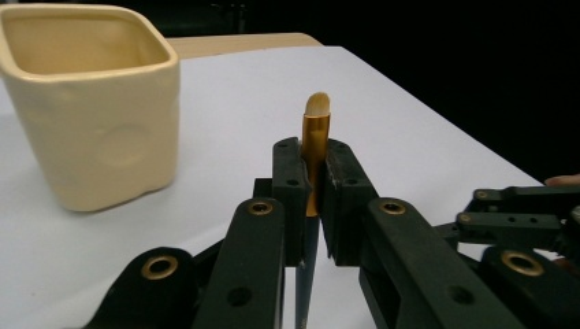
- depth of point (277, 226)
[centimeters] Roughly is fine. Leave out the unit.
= 7
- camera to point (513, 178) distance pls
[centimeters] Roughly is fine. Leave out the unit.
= 41
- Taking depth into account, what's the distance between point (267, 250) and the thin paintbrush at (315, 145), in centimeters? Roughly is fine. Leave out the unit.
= 5
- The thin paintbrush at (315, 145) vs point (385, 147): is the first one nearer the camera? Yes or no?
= yes
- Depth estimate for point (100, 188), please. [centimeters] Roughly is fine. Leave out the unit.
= 20
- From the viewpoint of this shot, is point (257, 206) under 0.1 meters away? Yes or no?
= yes
